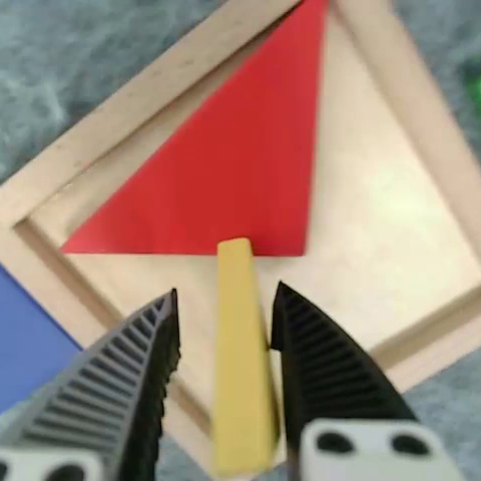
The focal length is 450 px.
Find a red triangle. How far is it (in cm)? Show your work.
Position in the image: (233, 171)
Edge pixels: (188, 119), (306, 237)
Size in pixels = √((306 - 188)² + (237 - 119)²) = 167 px
Physical size ≈ 4.5 cm
Distance = focal length · physical size / size in pixels = 450 · 4.5 / 167 = 12.1 cm
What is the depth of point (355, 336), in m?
0.143
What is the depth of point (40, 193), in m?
0.120
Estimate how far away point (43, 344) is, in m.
0.136
